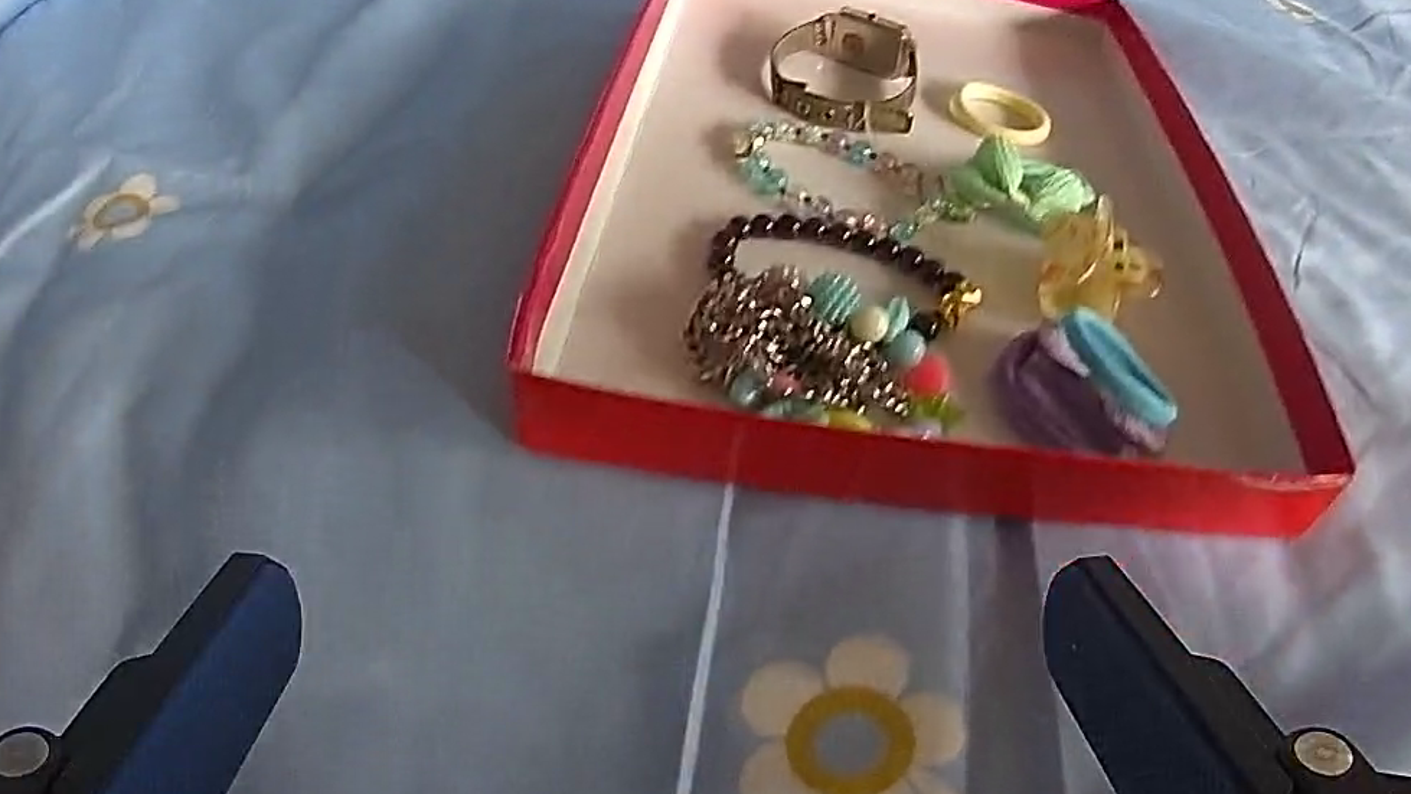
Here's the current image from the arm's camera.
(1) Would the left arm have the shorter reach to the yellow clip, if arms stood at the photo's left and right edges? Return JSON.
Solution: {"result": "no"}
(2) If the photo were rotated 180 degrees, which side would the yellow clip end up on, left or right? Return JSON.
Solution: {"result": "left"}
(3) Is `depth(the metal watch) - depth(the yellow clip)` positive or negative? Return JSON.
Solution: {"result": "positive"}
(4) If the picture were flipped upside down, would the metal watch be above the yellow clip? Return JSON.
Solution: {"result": "no"}
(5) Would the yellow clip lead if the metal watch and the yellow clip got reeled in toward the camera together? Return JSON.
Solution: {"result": "yes"}
